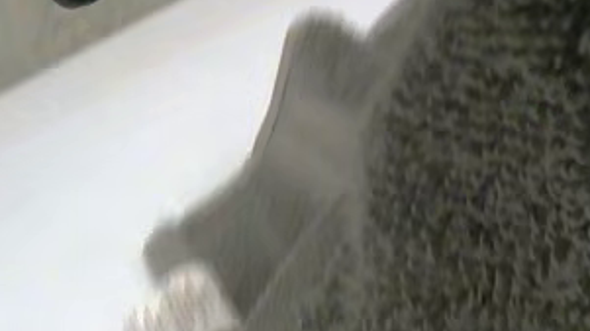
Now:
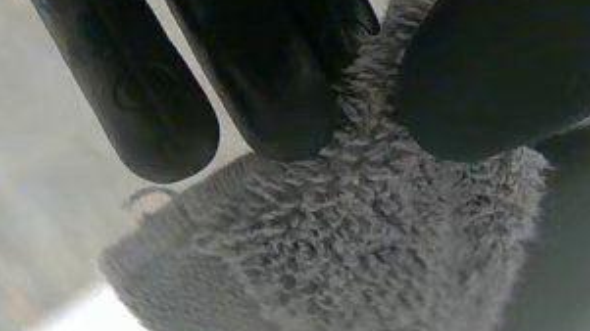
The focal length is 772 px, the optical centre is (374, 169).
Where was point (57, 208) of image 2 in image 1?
out of view
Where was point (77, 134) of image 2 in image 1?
out of view
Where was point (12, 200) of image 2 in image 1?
out of view
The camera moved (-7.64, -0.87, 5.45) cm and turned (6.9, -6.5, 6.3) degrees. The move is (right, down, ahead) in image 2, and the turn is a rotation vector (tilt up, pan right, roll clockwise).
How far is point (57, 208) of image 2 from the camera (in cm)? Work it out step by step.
In image 1: out of view, so can't triangulate
Depth ≈ 61.6 cm
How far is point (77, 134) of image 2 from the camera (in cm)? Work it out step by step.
In image 1: out of view, so can't triangulate
Depth ≈ 60.7 cm
